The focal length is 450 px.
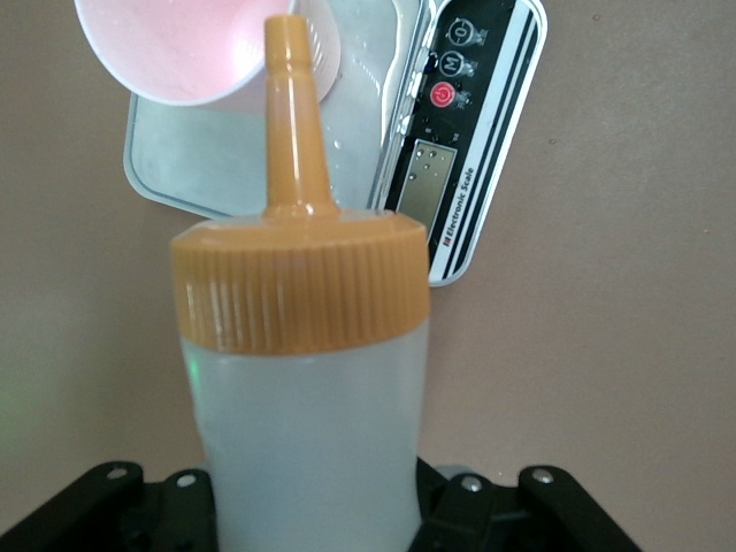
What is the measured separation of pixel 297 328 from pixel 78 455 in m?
0.375

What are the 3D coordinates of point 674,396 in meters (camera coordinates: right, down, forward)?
(0.166, 0.065, 0.242)

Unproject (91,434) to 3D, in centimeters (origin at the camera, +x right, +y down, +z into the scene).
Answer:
(-21.7, 12.1, 34.2)

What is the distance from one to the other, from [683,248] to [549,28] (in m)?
0.131

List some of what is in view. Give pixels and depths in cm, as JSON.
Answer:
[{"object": "scale", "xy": [460, 174], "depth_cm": 22.4}, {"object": "sauce", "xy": [305, 401], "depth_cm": 8.0}, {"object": "pink cup", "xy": [183, 52], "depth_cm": 16.9}]

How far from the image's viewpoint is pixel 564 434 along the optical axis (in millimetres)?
259

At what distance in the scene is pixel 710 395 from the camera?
9.34 inches

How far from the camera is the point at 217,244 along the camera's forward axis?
7.5 centimetres

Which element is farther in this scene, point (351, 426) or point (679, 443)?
point (679, 443)

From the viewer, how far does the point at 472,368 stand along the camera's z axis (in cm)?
26.4

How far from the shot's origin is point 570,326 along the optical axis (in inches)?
9.71

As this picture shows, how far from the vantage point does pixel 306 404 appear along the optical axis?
0.263 ft

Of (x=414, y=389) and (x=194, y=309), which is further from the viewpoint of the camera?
(x=414, y=389)

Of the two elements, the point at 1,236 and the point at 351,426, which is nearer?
the point at 351,426

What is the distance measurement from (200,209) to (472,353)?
0.573 feet

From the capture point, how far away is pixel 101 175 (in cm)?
29.4

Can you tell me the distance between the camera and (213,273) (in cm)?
7.5
